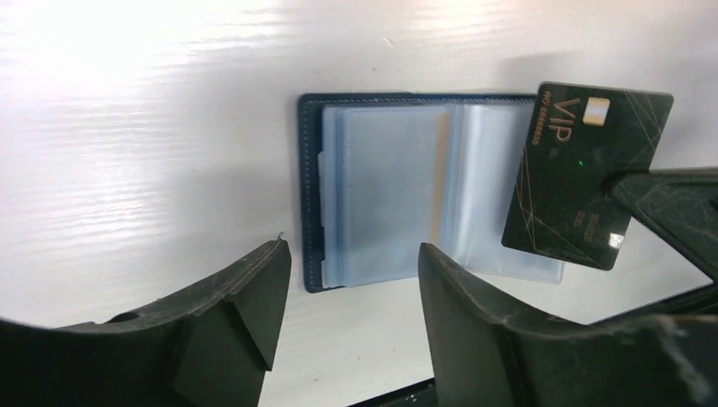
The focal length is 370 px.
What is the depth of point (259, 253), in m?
0.124
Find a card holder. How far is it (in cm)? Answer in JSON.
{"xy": [380, 167], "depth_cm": 18.6}
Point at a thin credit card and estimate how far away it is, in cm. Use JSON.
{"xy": [597, 125], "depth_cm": 16.5}
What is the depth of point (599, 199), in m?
0.173
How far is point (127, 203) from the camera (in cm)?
15.7
